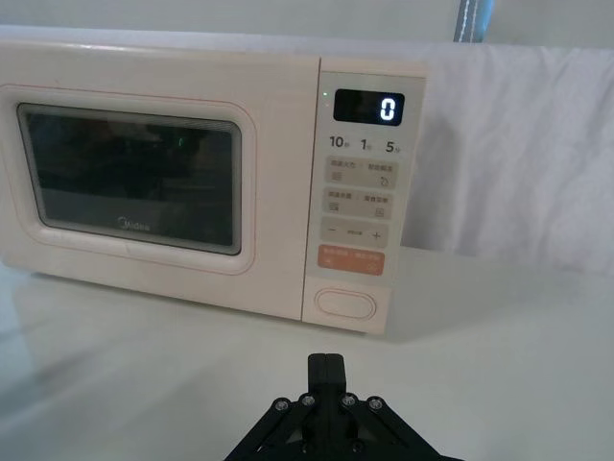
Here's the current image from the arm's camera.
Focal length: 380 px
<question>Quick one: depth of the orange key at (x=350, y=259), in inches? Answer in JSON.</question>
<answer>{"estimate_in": 13}</answer>
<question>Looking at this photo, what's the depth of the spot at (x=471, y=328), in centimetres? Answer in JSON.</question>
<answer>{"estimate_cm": 41}</answer>
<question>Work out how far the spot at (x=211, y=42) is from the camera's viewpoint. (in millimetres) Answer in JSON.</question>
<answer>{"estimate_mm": 611}</answer>
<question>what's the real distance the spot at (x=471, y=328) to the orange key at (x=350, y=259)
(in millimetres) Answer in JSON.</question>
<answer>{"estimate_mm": 173}</answer>
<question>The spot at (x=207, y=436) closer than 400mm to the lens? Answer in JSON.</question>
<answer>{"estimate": true}</answer>
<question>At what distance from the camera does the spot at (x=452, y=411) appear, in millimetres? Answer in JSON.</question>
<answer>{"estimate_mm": 303}</answer>
